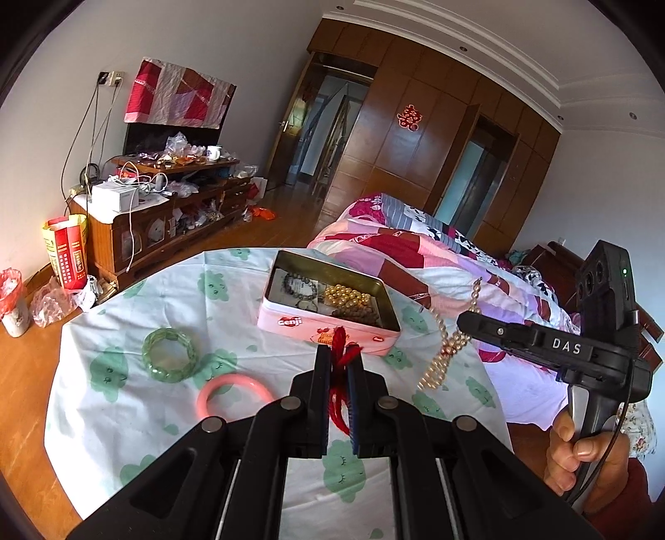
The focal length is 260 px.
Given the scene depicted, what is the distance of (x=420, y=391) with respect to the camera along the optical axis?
0.33 meters

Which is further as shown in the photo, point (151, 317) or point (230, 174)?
point (230, 174)

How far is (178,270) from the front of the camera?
1.121 ft

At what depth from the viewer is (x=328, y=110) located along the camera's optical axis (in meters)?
3.61

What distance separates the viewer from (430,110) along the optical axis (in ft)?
8.08

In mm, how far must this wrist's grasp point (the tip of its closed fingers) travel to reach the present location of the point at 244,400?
162

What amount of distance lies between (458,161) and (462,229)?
3.849ft

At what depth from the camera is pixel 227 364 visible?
261 mm

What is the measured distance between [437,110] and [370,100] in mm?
862

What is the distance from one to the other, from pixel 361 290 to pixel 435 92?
3.28m

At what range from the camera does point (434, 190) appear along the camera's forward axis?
114.98 inches

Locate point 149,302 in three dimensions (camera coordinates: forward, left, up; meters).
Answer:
(0.269, 0.243, -0.020)

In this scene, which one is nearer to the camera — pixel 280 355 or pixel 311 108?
pixel 280 355

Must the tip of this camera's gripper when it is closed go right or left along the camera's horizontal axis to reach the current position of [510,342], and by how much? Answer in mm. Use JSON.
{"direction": "right", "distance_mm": 131}

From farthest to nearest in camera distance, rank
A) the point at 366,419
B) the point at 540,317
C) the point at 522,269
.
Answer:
the point at 522,269, the point at 540,317, the point at 366,419

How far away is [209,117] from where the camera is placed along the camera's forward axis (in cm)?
136.9

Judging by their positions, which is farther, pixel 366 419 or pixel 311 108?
pixel 311 108

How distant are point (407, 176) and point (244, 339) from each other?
10.441ft

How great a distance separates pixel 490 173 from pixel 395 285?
3414 mm

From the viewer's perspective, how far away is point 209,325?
0.29m

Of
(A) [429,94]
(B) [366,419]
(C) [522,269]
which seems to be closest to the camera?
(B) [366,419]

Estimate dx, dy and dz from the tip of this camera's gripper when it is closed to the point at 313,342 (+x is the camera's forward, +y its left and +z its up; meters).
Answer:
(0.217, 0.030, -0.043)

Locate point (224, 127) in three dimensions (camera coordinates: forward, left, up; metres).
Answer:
(1.745, 0.961, 1.377)

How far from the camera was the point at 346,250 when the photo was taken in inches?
32.38

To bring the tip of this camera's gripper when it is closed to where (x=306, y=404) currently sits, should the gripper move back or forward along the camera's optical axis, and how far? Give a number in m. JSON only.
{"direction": "back", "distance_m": 0.049}

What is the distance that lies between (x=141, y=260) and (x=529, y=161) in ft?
13.89

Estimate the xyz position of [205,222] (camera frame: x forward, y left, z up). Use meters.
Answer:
(1.588, 0.909, 0.452)
